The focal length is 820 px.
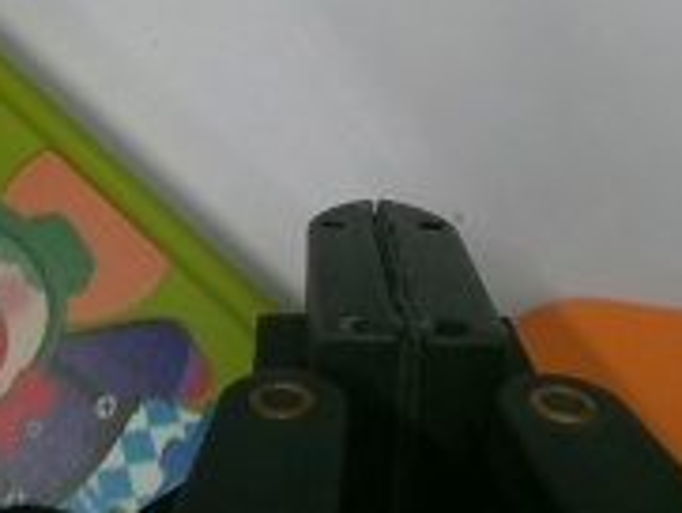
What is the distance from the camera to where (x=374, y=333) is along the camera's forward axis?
7.4cm

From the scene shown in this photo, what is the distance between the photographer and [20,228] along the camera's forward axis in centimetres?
12.9

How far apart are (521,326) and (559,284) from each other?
15mm

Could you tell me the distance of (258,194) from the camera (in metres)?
0.141

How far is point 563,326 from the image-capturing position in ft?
0.400

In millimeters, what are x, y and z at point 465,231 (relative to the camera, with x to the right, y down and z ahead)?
(20, -4, 137)

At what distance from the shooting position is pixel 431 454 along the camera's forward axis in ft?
0.248

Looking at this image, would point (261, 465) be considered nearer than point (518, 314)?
Yes

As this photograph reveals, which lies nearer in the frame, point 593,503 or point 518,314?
point 593,503

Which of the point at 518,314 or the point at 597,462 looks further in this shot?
the point at 518,314

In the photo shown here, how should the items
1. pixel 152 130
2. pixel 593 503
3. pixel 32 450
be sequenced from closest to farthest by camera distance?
pixel 593 503, pixel 32 450, pixel 152 130

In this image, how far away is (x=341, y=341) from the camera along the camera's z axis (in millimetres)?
74

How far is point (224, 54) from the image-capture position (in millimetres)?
148

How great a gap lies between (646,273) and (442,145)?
0.039 m

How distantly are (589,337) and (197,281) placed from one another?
0.058 meters

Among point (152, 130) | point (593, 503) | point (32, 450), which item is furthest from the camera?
point (152, 130)

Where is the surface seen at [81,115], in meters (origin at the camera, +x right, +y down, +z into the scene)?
(-0.048, -0.026, 0.146)

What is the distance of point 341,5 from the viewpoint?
0.150 meters

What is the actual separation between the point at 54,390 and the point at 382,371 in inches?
2.64

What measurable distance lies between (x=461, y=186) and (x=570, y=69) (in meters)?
0.029

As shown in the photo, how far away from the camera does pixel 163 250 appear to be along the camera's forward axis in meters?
0.127

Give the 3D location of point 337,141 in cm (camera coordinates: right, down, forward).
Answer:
(-0.1, -2.0, 14.2)
